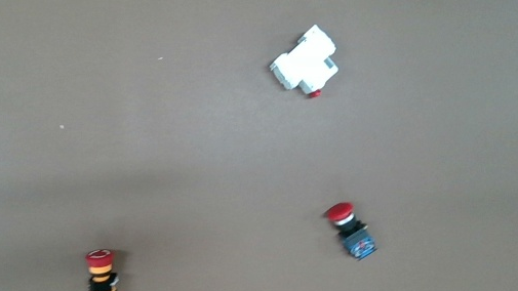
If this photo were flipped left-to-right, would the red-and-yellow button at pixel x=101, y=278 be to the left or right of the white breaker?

Right

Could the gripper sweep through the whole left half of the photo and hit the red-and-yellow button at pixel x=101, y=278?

Yes

